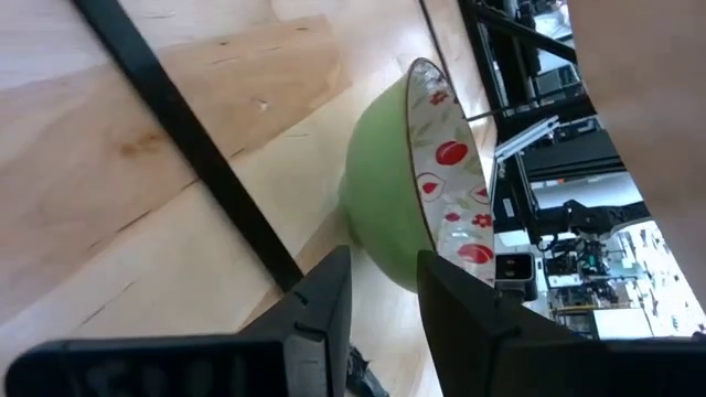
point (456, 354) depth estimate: 0.08 metres
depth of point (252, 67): 0.15 metres
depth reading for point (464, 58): 0.57 metres
